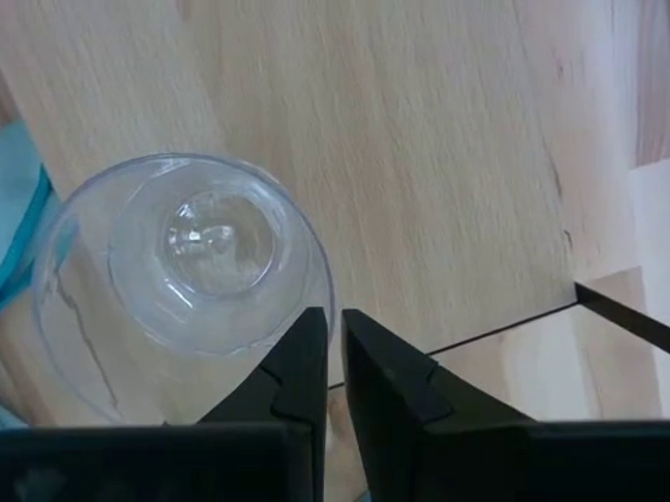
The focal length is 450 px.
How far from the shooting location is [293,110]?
0.178 meters

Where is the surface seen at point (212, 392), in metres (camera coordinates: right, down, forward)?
(-0.055, 0.064, 0.201)

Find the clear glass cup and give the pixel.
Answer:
(184,272)

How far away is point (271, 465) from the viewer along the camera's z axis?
0.116 ft

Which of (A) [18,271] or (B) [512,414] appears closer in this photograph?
(B) [512,414]

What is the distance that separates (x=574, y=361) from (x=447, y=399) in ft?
0.798

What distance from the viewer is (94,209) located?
0.547ft

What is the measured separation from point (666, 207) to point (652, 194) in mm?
11

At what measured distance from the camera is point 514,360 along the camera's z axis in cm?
26.7

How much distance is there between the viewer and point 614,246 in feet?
0.844

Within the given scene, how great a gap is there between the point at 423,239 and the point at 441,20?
86 millimetres

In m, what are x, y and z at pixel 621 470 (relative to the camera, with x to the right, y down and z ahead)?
(0.023, 0.018, 0.039)

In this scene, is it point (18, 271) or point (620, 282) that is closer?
point (18, 271)

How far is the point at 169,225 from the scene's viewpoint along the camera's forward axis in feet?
0.546

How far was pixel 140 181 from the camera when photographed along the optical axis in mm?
167

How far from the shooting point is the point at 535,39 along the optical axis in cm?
22.8

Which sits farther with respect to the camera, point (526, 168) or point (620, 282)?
point (620, 282)

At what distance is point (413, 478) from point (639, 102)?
253mm
